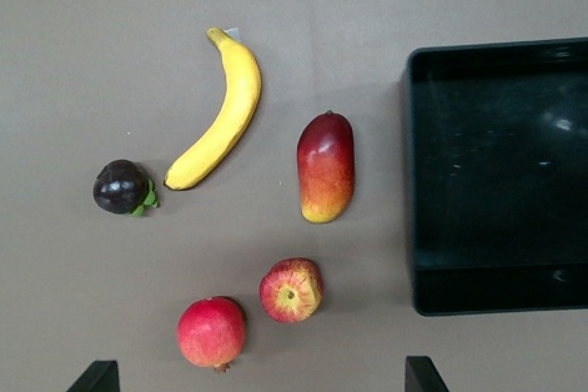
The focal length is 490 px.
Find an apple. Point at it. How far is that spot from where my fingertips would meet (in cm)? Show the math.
Where the fingertips would meet: pixel (265, 369), depth ≈ 16.4 cm
Apple: pixel (290, 287), depth ≈ 52.4 cm
Ahead = object depth - fingertip depth = 52.4 - 16.4 = 36.0 cm
Right of the fingertips ≈ 0.4 cm
Down from the fingertips ≈ 4.7 cm
Total distance = √(ahead² + right² + down²) = √(36.0² + 0.4² + 4.7²) = 36.3 cm
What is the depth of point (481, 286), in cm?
50.8
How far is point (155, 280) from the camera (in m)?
0.602
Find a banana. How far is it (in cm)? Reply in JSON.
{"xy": [205, 155], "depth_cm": 54.3}
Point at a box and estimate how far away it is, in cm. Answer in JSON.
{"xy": [548, 149], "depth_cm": 54.3}
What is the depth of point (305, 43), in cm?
55.3
